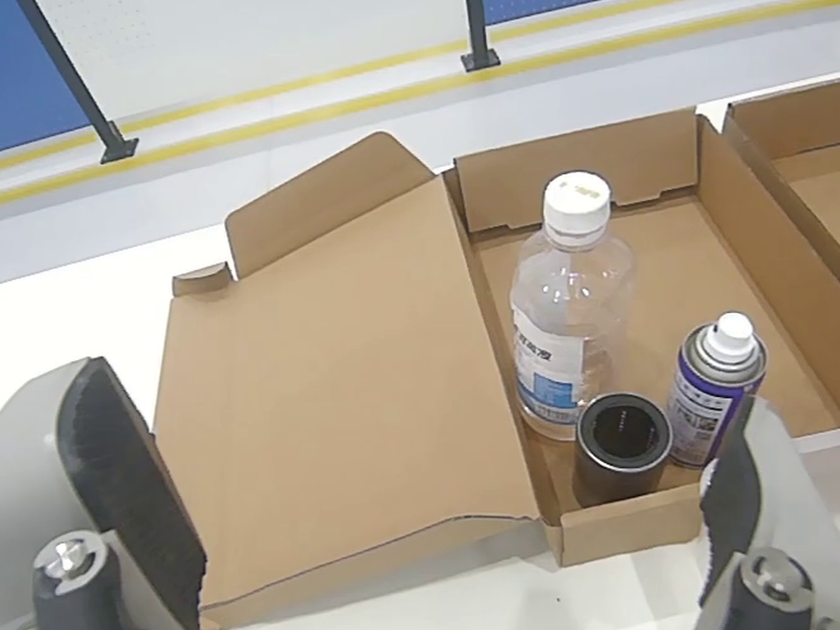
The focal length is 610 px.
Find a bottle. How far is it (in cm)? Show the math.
Pixel: (574, 273)
Edge pixels: (511, 295), (626, 315)
Span in pixels = sqrt((626 - 511)^2 + (315 - 295)^2) = 117 px
Physical span ≈ 6.1 cm
Depth = focal length * physical span / span in pixels = 610 * 6.1 / 117 = 31.8 cm
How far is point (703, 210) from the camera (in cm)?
51.3
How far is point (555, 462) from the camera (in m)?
0.40
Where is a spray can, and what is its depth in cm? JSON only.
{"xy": [722, 357], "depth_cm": 30.9}
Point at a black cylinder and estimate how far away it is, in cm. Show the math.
Pixel: (625, 427)
Edge pixels: (622, 393), (622, 498)
Span in pixels = 498 - 393 = 105 px
Physical span ≈ 5.7 cm
Depth = focal length * physical span / span in pixels = 610 * 5.7 / 105 = 33.1 cm
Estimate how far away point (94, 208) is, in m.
2.17
